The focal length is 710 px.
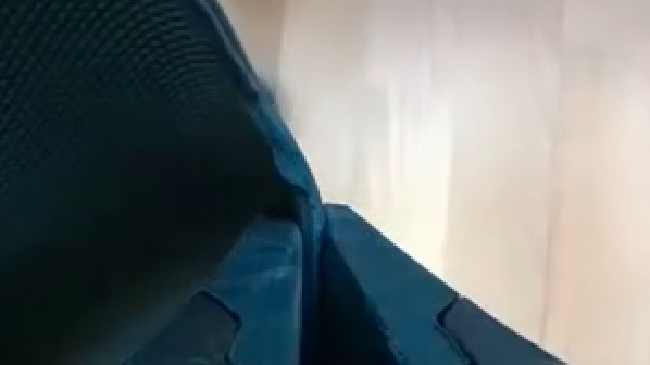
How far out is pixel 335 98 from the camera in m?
0.372

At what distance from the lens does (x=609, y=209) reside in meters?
0.346

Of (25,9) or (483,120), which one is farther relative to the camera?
(483,120)

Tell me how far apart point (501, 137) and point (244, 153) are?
0.263m

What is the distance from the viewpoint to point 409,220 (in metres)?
0.365

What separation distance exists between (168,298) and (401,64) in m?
0.258

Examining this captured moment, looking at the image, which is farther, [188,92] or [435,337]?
[188,92]

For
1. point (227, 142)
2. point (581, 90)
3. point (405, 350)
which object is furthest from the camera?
point (581, 90)

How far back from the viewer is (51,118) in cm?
10.5

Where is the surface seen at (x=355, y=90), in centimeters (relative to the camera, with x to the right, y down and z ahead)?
(1.5, -4.9, 37.0)

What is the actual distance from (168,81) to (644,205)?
0.956 ft

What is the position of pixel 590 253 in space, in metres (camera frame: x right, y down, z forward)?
(0.120, 0.031, 0.347)

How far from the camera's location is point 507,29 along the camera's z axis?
0.356m

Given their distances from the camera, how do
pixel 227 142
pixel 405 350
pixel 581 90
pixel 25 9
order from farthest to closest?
pixel 581 90 → pixel 227 142 → pixel 25 9 → pixel 405 350

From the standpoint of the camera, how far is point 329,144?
373 mm

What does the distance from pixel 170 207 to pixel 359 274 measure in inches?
1.95

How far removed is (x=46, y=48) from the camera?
3.80 inches

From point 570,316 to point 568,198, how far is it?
54mm

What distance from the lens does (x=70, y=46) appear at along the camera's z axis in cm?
9.7

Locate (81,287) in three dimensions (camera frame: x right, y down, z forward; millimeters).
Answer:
(-46, 20, 129)

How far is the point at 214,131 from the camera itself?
0.111 m

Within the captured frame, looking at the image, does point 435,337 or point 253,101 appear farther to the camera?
point 253,101

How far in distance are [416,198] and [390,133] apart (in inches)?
1.39
